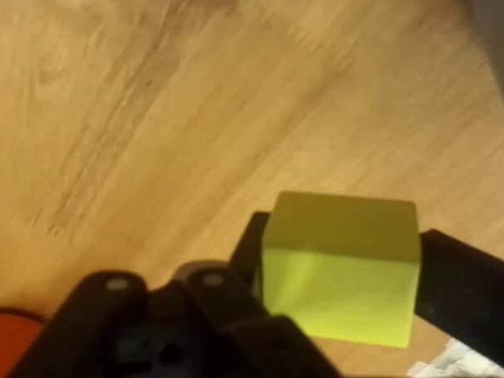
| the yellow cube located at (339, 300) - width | 3.5 centimeters. |
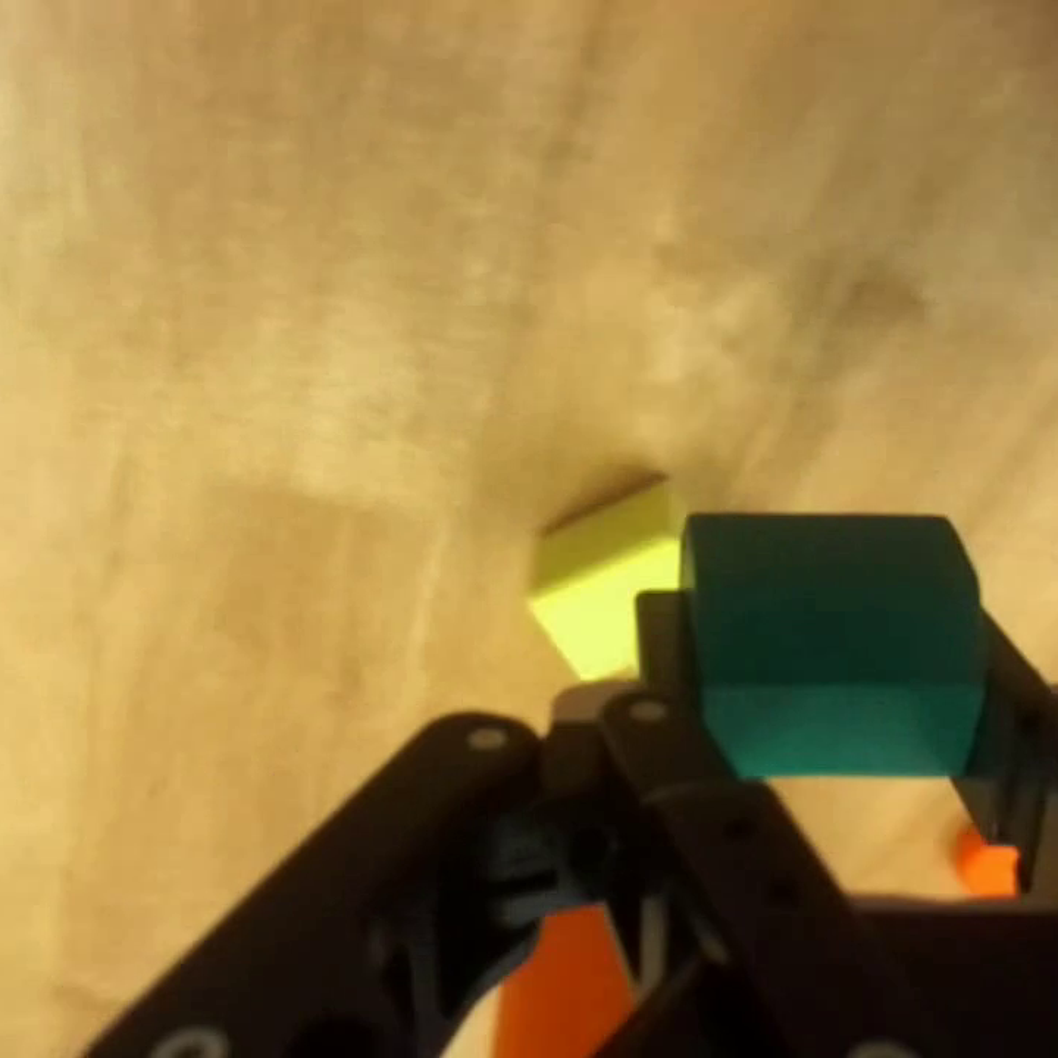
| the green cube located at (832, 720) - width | 4.0 centimeters. |
